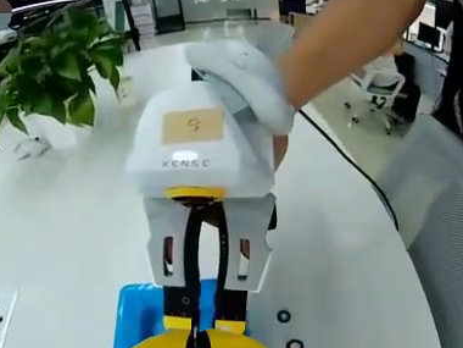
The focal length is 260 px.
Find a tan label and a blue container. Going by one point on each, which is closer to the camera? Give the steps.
Tan label: at (200, 123), depth ≈ 9.8 cm
Blue container: at (140, 300), depth ≈ 25.5 cm
Comparison: 9.8 < 25.5
Closer to the camera: tan label
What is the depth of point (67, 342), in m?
0.252
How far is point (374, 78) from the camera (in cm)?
141.6
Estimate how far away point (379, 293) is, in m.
0.239
